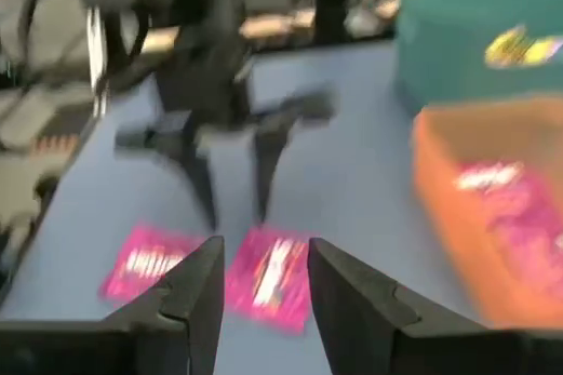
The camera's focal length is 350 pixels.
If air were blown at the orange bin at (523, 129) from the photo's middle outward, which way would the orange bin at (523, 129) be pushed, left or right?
right
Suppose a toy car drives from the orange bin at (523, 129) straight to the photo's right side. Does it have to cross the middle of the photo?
no
